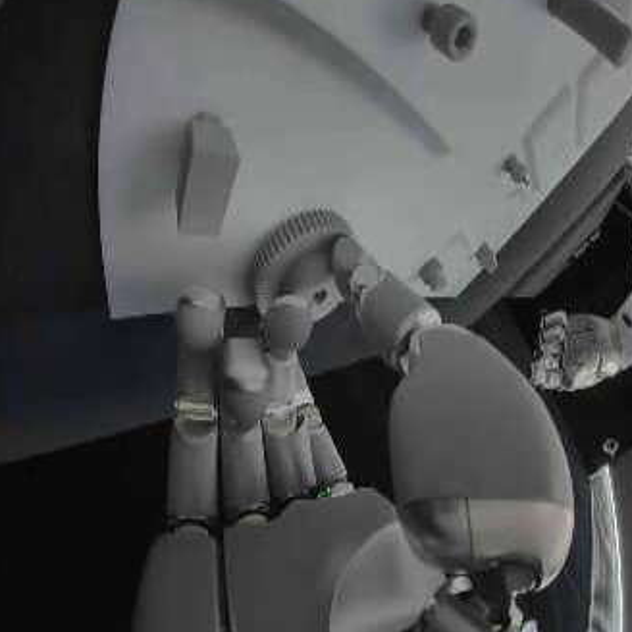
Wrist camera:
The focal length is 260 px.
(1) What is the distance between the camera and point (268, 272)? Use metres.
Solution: about 0.121 metres
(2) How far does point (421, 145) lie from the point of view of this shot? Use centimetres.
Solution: about 11.4 centimetres
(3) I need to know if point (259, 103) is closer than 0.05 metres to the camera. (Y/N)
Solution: N
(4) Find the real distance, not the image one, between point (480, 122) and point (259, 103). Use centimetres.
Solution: about 10.4 centimetres
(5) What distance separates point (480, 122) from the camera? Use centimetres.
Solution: about 9.9 centimetres
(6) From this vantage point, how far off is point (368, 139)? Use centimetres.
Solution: about 10.1 centimetres
